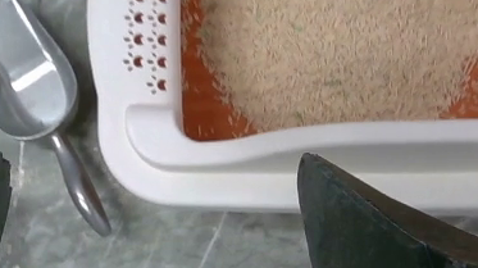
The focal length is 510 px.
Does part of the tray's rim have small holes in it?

Yes, at the upper left.

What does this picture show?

A white-rimmed tray with an orange-brown base holds pale beige grains, next to a silver scoop on a grey marbled surface, with dark gripper parts at the edges.

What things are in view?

A tray of beige grains, a metal scoop, a grey marbled surface and black gripper parts.

Is the fine pale beige litter near (365, 3) positioned less than 50 cm from the arm's fingertips?

Yes

